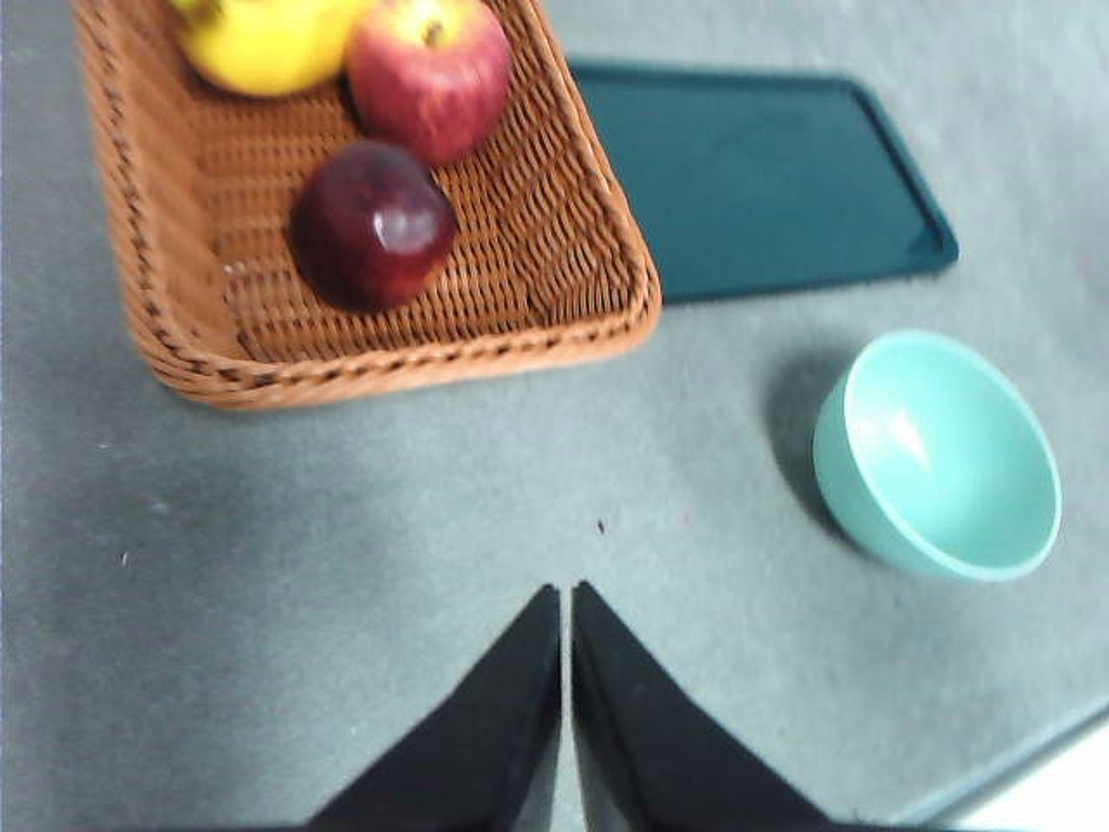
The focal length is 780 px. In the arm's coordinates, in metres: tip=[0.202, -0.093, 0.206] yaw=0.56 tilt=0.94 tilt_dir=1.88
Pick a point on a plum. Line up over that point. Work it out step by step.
Plum: pixel (373, 227)
Where the gripper would land: (403, 767)
Offset right in the picture ≈ -0.039 m
Offset up in the picture ≈ 0.170 m
Picture right, in the arm's axes = (cos(yaw), sin(yaw)) = (cos(0.56), sin(0.56)) = (0.847, 0.531)
Picture up, in the arm's axes = (-sin(yaw), cos(yaw)) = (-0.531, 0.847)
Move = offset right × picture right + offset up × picture up = -0.039 × (0.847, 0.531) + 0.170 × (-0.531, 0.847) = (-0.123, 0.123) m
Target = tip + move = (0.202, -0.093) + (-0.123, 0.123) = (0.079, 0.030) m
Length of the move = √((-0.123)² + 0.123²) = 0.174 m
Already lined up (within 0.02 m)? 0.174 ≥ 0.02, so no
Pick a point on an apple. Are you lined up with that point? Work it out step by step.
Apple: pixel (430, 73)
Where the gripper would land: (403, 767)
Offset right in the picture ≈ -0.026 m, after correcting for the viewing angle (in raw pixels, the point is right of the landing spot)
Offset up in the picture ≈ 0.246 m
Picture right, in the arm's axes = (cos(yaw), sin(yaw)) = (cos(0.56), sin(0.56)) = (0.847, 0.531)
Picture up, in the arm's axes = (-sin(yaw), cos(yaw)) = (-0.531, 0.847)
Move = offset right × picture right + offset up × picture up = -0.026 × (0.847, 0.531) + 0.246 × (-0.531, 0.847) = (-0.153, 0.195) m
Target = tip + move = (0.202, -0.093) + (-0.153, 0.195) = (0.049, 0.102) m
Length of the move = √((-0.153)² + 0.195²) = 0.248 m
Lined up (within 0.02 m)? 0.248 ≥ 0.02, so no
